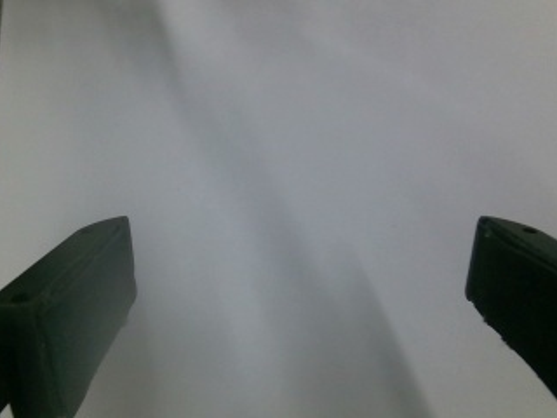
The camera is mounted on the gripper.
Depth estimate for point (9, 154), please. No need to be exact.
Around 187 millimetres.
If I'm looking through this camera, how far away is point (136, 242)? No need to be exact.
It's about 163 millimetres away.
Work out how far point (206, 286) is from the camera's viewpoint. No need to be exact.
Point (206, 286) sits about 153 millimetres away.
